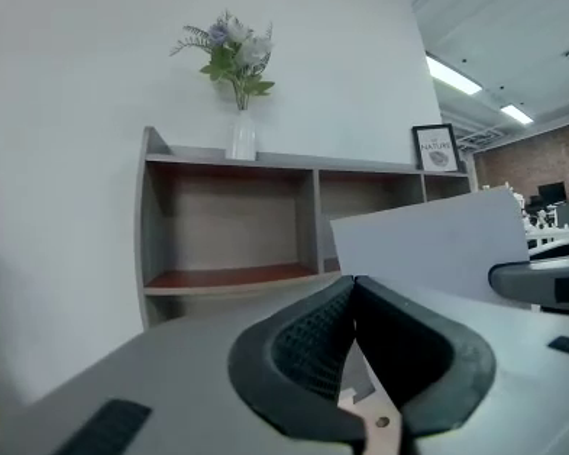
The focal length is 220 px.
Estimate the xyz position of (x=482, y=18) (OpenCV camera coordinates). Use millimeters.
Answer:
(1839, -2024, 901)

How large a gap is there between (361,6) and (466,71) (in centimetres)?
271.9

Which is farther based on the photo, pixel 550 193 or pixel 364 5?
pixel 550 193

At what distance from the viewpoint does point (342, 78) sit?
0.584m

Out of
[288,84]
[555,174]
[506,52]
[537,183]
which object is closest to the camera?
[288,84]

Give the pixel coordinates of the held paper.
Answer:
(430, 245)

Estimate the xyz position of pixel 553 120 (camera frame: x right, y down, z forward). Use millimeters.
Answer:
(6023, -2094, 2116)

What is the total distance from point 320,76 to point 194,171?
0.467 meters

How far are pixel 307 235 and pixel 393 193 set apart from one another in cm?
33.7

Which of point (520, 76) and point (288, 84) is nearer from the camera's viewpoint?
point (288, 84)

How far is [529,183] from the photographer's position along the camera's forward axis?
310.7cm

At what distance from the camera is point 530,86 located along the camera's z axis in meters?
1.572

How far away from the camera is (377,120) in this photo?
618 mm

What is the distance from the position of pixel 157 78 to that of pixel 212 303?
1.811 feet

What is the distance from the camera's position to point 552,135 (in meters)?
2.279

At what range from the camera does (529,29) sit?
28.41 inches

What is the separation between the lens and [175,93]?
0.485 meters

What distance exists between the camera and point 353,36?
1.940ft
